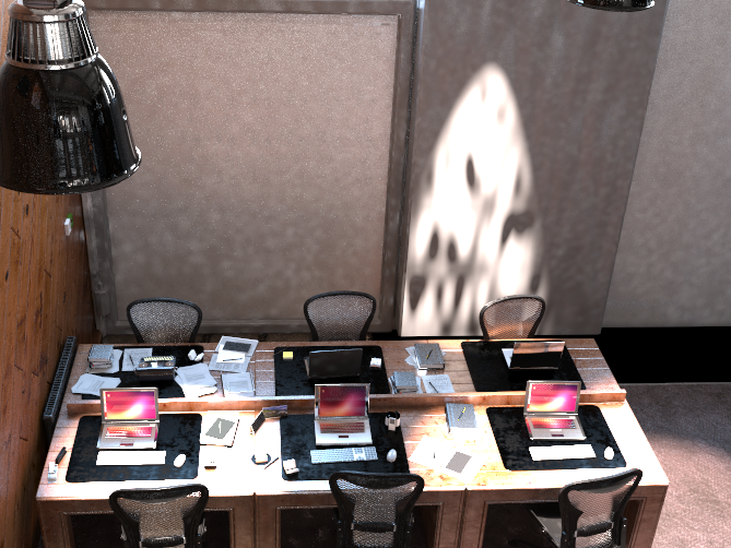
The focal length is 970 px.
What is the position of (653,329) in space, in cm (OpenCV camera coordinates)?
(281, 54, 950)

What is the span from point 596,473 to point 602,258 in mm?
2724

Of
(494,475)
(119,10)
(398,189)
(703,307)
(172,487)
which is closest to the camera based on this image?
(172,487)

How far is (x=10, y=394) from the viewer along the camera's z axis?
586 centimetres

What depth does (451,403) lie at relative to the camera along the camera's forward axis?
703 centimetres

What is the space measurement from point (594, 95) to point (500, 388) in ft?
8.32

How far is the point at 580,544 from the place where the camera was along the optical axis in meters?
6.21

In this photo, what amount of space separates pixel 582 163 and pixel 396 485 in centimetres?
360

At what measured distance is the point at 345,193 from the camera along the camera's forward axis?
8508mm

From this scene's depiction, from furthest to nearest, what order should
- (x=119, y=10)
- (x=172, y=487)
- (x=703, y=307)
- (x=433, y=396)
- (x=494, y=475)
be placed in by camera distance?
(x=703, y=307) > (x=119, y=10) > (x=433, y=396) > (x=494, y=475) > (x=172, y=487)

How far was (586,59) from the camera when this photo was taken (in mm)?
7759

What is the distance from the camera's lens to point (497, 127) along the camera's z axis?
7971mm

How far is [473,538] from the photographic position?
6531 millimetres

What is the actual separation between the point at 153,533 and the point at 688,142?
560 cm

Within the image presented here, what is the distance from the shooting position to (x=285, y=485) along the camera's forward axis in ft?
20.4

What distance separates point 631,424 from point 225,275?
382cm

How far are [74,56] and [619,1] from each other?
3.02 m

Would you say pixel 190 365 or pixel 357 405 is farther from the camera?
pixel 190 365

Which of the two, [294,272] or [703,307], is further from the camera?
[703,307]

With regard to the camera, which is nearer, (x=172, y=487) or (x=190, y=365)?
(x=172, y=487)

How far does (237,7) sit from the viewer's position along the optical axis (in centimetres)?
756

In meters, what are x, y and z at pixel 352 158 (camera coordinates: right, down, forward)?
(-0.11, -0.99, 8.35)

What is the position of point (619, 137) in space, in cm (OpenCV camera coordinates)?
(210, -114, 812)
